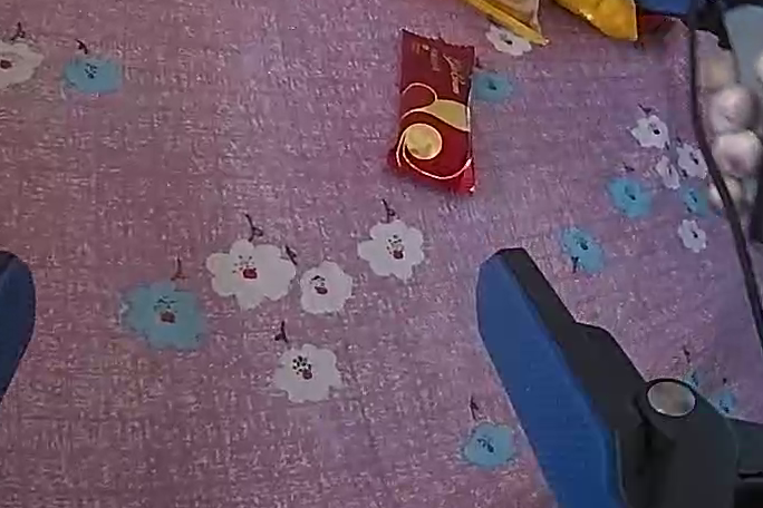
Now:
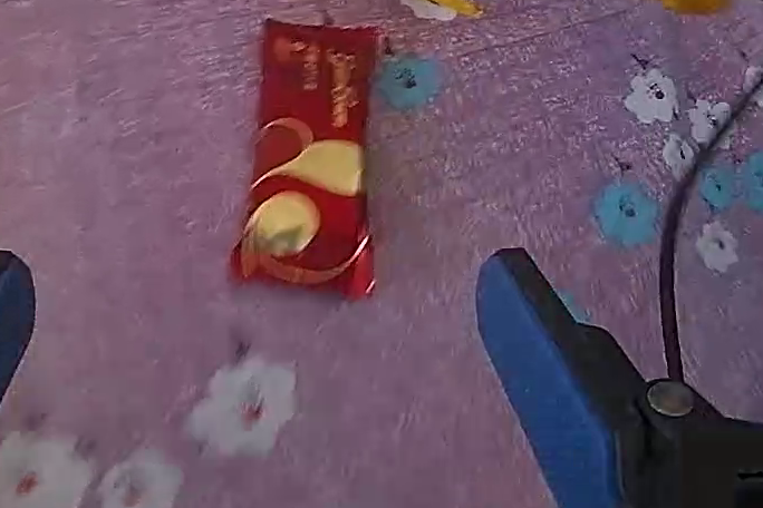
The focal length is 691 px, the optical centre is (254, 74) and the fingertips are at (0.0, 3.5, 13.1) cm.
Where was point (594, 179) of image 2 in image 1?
[608, 172]
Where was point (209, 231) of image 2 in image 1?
[370, 142]
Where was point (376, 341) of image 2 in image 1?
[473, 226]
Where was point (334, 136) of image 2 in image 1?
[452, 98]
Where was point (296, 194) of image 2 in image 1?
[428, 125]
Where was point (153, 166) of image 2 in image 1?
[334, 98]
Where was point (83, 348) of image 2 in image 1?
[289, 195]
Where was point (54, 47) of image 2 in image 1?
[264, 16]
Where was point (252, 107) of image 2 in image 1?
[396, 78]
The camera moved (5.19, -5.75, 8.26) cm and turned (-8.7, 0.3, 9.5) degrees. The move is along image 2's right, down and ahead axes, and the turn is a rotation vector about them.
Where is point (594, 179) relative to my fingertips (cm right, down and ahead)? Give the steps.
In image 1: (608, 172)
Lens distortion: significant, but it mostly cancels in the depth
Corrected for the turn = (608, 172) rotated by (8.7, -0.3, -9.5) degrees = (605, 8)
Parallax in y = 8 - 179 = -171 px
Pixels from centre = 8 - 74 = -66 px
Depth = (focal length · move down - pixels from centre · move ahead) / parallax = (691 · (-5.75) - (-66) · 8.26) / (-171) = (-3973.25 - (-545.16)) / (-171) = -3428.09 / (-171) = 20.0 cm
Right of the camera ≈ 10.9 cm
Down from the camera ≈ 3.4 cm
Offset = (right, down, depth) - fingertips = (10.9, 3.4, 20.0) - (0.0, 3.5, 13.1) = (10.9, -0.1, 6.9) cm
If I closed now, would that point be between the fingertips? no
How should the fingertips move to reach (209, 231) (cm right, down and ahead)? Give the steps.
In image 1: (370, 142)
Lens distortion: small
Corrected for the turn = (370, 142) rotated by (8.7, -0.3, -9.5) degrees = (367, 18)
Parallax in y = 18 - 231 = -213 px
Pixels from centre = 18 - 74 = -56 px
Depth = (focal length · move down - pixels from centre · move ahead) / parallax = (691 · (-5.75) - (-56) · 8.26) / (-213) = (-3973.25 - (-462.56)) / (-213) = -3510.69 / (-213) = 16.5 cm
Right of the camera = (x - centre x) · depth / focal length = (209 - 254) · 16.5 / 691 = -1.1 cm
Down from the camera = (y - centre y) · depth / focal length = (231 - 74) · 16.5 / 691 = 3.7 cm
Offset = (right, down, depth) - fingertips = (-1.1, 3.7, 16.5) - (0.0, 3.5, 13.1) = (-1.1, 0.2, 3.4) cm
If I closed now, would that point be between the fingertips? no
